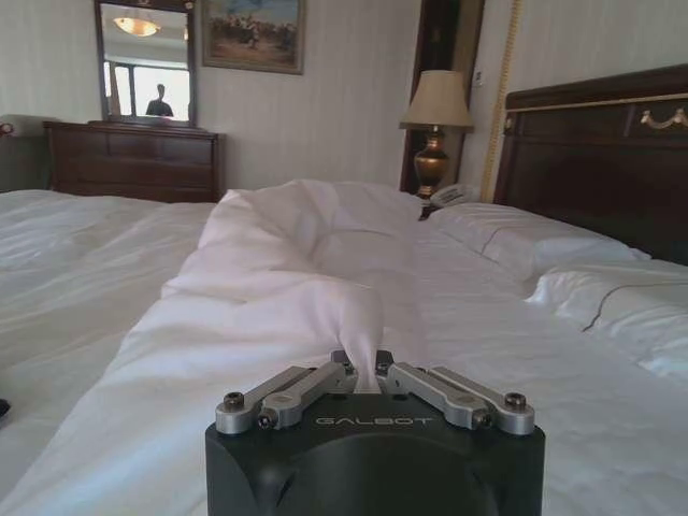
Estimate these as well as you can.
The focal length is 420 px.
distant one of the spot at x=642, y=298, the spot at x=597, y=184 - The spot at x=597, y=184.
range to the spot at x=597, y=40 - 1.55m.
estimated depth of the spot at x=568, y=100 - 1.61m.
estimated depth of the spot at x=649, y=458 - 0.51m.
line length the spot at x=597, y=40 to the spot at x=544, y=147 - 0.42m.
the spot at x=645, y=289 depth value - 0.85m.
sensor-to-spot at x=544, y=147 distance - 1.78m.
the spot at x=642, y=298 distance from the spot at x=649, y=458 - 0.41m.
